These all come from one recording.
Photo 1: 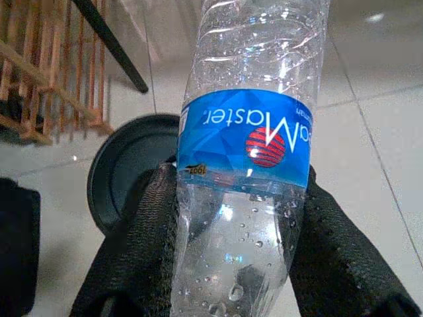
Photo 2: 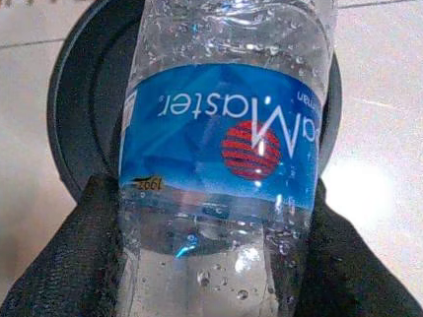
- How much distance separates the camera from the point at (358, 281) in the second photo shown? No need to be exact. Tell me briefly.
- Estimated at 7 cm.
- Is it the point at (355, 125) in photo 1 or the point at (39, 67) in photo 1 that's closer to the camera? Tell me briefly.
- The point at (39, 67) in photo 1, I think.
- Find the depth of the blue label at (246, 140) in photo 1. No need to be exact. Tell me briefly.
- Approximately 7 cm.
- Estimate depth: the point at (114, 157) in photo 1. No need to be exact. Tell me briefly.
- Approximately 52 cm.
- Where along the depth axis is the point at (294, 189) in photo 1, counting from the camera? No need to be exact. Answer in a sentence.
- The point at (294, 189) in photo 1 sits about 7 cm away.
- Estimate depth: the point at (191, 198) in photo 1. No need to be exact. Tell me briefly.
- 7 cm, roughly.
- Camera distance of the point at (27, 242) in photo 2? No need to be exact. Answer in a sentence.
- It's roughly 60 cm from the lens.
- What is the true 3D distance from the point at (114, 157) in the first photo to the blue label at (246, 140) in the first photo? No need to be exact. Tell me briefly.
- Around 50 cm.
